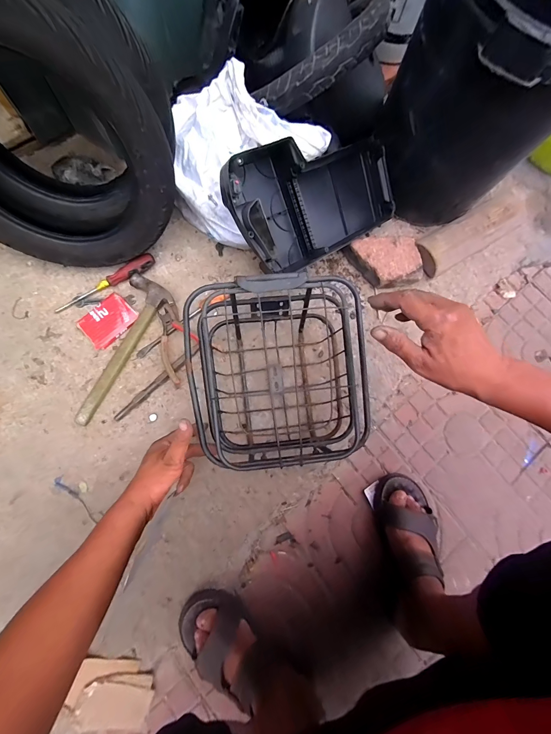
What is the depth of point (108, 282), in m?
0.613
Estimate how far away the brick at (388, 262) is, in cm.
69.0
